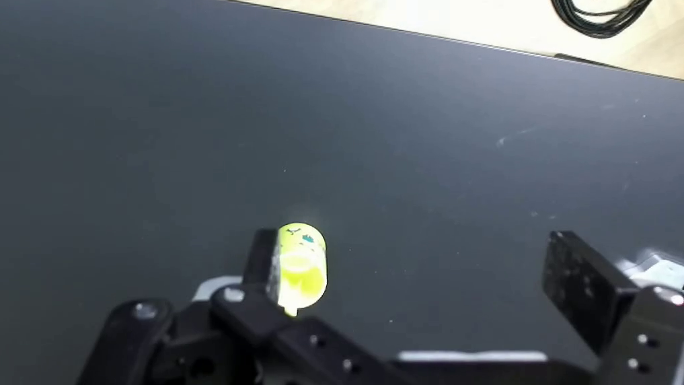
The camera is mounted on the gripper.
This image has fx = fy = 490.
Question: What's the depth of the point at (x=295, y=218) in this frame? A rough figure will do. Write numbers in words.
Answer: Twenty-nine inches.

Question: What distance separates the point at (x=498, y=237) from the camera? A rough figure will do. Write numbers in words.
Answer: Thirty inches.

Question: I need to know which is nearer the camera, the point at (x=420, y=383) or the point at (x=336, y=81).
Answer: The point at (x=420, y=383).

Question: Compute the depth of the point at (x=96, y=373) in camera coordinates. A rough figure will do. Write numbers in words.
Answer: Three inches.

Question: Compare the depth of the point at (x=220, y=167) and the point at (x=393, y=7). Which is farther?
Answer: The point at (x=393, y=7).

